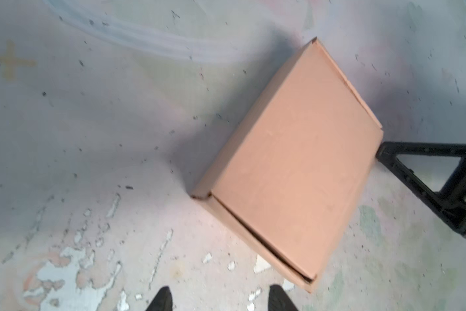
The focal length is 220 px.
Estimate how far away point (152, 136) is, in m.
0.172
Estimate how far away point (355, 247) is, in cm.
24.9
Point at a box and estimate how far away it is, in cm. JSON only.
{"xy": [281, 185], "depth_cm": 16.2}
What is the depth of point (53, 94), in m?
0.150
